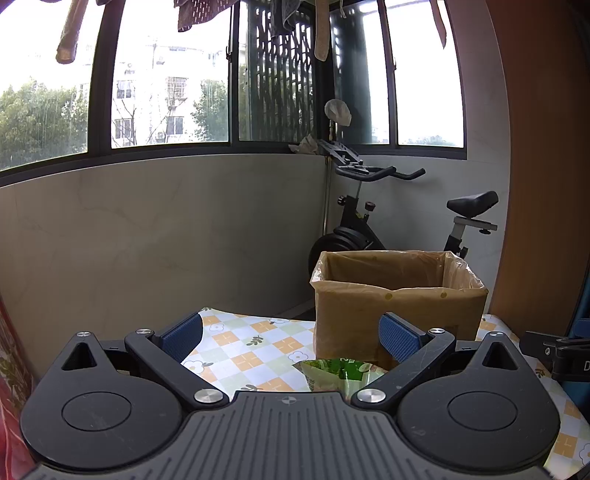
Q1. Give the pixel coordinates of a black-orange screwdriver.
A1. This image doesn't seem to have a black-orange screwdriver in it.

Q2. Point to a green snack bag.
A2. (339, 372)

Q3. Find out if the point at (377, 123) is farther than 300 cm from the camera
A3. Nope

